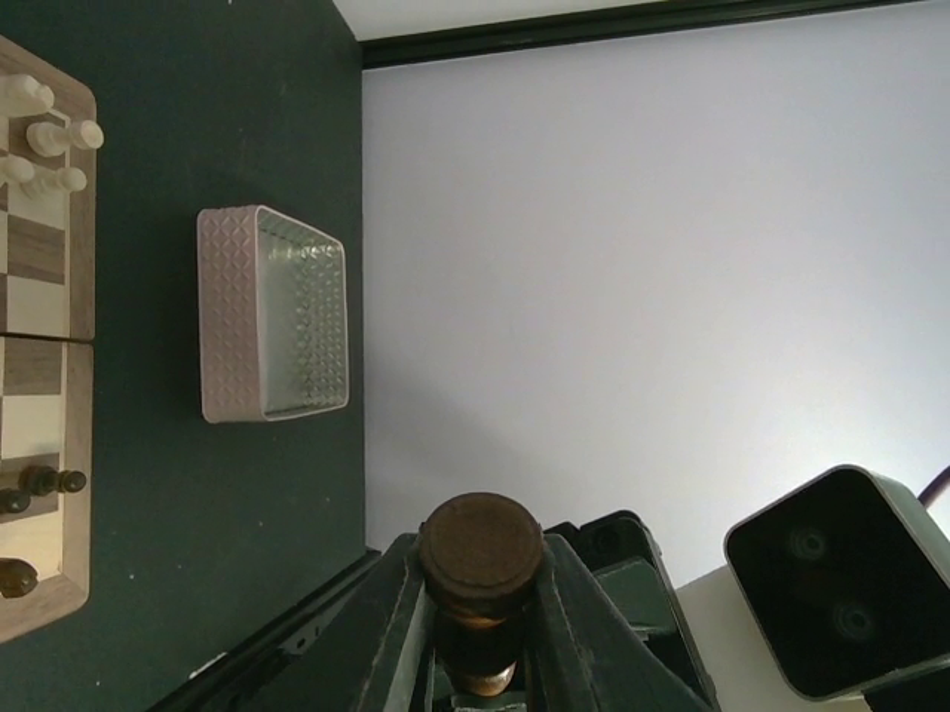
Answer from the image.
### If I want the fingers aimed exactly at the board at (48, 233), how do I shift them without going forward? Use centimeters.
left: 22.5 cm, up: 0.2 cm

### How far past the fingertips, in the pointing direction, is the board at (48, 233)? Use centimeters.
approximately 22.0 cm

